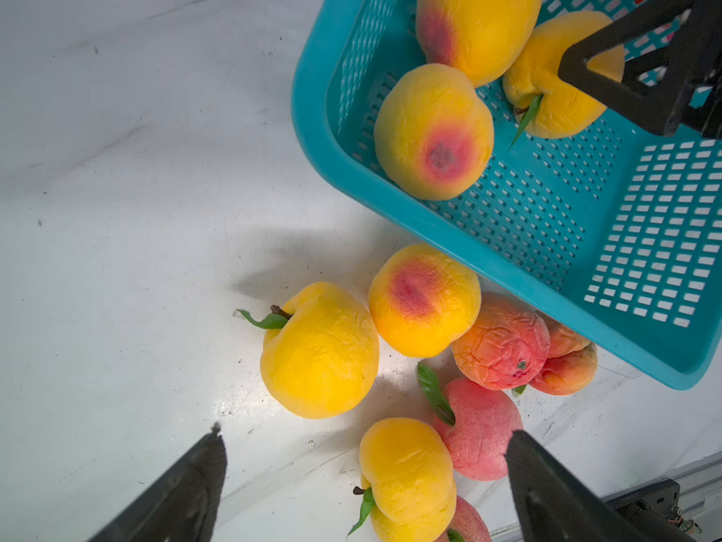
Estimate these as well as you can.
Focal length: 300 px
On which side of the yellow peach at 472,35, left or right as the camera sees it, should a brace go so it doesn't tip when the gripper pushes it sideways?

right

If someone accidentally deleted half the image and the yellow peach vanished, which half went, left or right?

right

Splitting the photo down the middle, which half would be wrong to throw away if the part of the teal basket at 613,222 is needed, left or right?

right

If you had to nudge the green leaf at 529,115 into the gripper's reach, which direction, right or left, in the camera frame would you nudge it?

left

